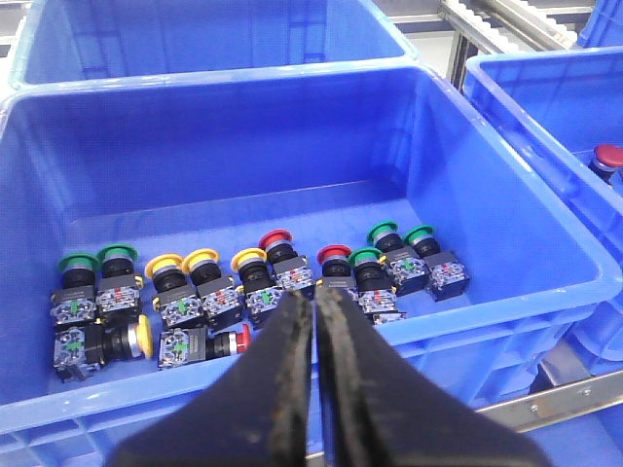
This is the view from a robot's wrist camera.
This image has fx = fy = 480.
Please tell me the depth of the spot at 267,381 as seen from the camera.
about 7.3 centimeters
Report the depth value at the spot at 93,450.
about 28.1 centimeters
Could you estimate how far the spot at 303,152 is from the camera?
about 56.2 centimeters
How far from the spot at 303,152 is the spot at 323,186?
about 6.5 centimeters
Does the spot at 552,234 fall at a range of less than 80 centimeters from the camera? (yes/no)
yes
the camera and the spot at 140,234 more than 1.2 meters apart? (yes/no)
no
